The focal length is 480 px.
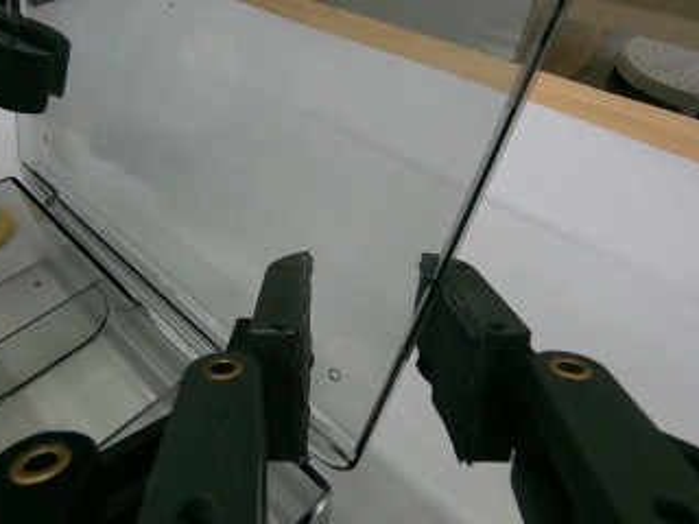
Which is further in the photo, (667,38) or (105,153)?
(667,38)

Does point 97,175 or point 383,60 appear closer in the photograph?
point 383,60

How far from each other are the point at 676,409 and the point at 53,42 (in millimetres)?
260

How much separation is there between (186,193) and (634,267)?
19.6cm

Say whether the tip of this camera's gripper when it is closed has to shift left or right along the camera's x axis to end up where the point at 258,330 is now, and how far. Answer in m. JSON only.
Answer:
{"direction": "left", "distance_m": 0.017}

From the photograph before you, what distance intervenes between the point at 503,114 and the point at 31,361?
0.19m

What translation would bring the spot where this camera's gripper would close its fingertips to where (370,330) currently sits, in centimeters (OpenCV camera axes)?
(0.1, 0.7, -1.7)

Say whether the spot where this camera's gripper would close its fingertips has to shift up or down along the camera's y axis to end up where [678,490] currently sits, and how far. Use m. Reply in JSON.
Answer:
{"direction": "down", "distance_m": 0.017}

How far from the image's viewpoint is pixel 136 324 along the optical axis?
191 millimetres

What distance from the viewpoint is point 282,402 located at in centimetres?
7.7

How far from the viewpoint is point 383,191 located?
0.296 ft

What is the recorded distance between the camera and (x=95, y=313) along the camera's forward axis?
0.631 ft

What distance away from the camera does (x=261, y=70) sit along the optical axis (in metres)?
0.11

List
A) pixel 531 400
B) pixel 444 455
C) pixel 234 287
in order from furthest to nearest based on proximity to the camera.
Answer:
pixel 444 455, pixel 234 287, pixel 531 400

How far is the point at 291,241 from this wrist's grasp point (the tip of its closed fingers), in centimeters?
2.0

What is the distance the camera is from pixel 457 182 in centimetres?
8.2

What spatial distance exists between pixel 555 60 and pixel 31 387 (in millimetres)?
1603

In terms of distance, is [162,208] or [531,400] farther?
[162,208]

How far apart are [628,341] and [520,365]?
14.5 centimetres

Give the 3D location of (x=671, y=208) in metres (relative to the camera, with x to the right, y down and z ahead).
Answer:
(0.165, -0.027, 0.250)

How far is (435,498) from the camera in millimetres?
149

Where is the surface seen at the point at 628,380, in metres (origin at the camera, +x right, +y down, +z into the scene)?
(0.103, 0.044, 0.180)

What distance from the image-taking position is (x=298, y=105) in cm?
10.1

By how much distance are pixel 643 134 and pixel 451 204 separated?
32.3cm

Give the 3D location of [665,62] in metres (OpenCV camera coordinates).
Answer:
(0.964, -0.612, 1.494)

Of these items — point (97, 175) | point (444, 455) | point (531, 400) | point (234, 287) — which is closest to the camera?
point (531, 400)

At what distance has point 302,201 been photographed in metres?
0.11
